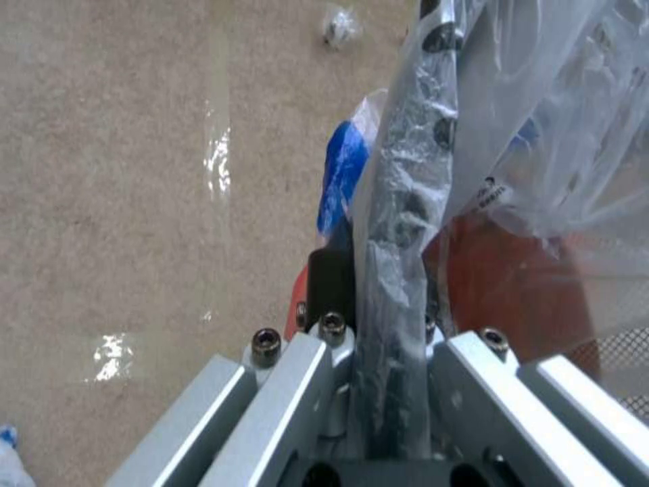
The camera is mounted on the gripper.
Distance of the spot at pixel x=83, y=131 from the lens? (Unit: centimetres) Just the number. 49.5
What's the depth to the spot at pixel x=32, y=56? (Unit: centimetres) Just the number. 51.5
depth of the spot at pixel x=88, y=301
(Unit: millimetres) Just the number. 412
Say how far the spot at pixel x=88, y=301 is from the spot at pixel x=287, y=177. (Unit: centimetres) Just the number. 32.0
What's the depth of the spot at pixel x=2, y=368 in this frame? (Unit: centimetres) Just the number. 36.1
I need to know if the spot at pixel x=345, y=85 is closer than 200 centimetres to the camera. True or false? True
